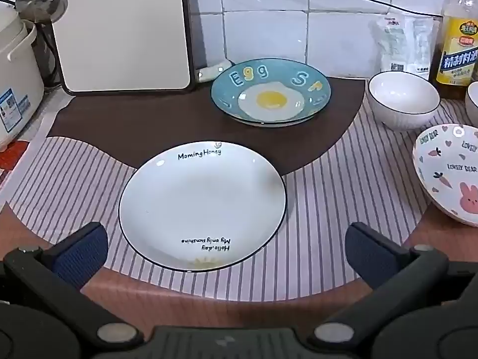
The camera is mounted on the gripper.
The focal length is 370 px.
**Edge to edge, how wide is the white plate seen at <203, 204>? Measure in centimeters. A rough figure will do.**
20 cm

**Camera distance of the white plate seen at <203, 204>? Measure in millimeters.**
473 mm

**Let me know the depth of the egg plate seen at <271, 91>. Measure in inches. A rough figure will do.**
25 in

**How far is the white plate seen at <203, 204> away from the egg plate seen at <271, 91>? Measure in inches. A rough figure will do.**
10 in

